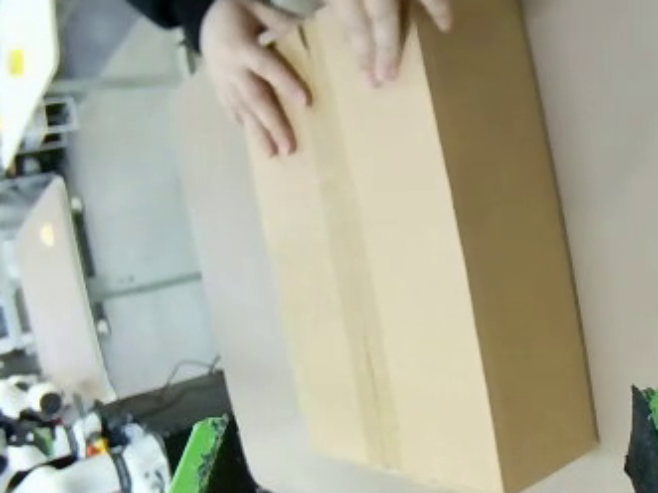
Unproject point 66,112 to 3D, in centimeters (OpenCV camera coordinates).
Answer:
(-172.2, -87.3, 449.2)

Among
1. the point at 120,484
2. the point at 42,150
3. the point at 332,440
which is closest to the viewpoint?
the point at 332,440

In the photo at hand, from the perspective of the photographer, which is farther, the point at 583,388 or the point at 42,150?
the point at 42,150

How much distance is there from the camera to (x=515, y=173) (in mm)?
447

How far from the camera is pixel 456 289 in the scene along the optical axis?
433 mm

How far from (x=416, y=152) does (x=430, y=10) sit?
0.086 meters

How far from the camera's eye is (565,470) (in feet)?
1.682

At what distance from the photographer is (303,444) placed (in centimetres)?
86.6

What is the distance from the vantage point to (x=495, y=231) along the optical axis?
0.438m

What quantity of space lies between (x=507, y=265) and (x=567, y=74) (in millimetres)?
131

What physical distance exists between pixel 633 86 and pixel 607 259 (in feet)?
0.376

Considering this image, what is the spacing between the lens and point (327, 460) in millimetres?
824

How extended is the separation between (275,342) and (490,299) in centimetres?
46.6

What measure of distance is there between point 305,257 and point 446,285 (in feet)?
0.515

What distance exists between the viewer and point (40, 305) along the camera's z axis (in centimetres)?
213.2

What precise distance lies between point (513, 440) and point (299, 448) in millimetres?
475

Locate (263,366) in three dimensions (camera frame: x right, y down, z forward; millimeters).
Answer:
(-84, 151, 902)

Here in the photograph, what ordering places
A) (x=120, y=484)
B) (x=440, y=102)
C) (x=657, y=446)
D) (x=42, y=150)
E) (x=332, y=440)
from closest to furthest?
1. (x=657, y=446)
2. (x=440, y=102)
3. (x=332, y=440)
4. (x=120, y=484)
5. (x=42, y=150)

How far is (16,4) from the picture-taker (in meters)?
1.728

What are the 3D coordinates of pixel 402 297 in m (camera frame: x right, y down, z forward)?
(0.048, 0.034, 0.478)

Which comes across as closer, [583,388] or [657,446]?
[657,446]

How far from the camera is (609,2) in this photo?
40.5cm

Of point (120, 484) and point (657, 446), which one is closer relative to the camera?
point (657, 446)
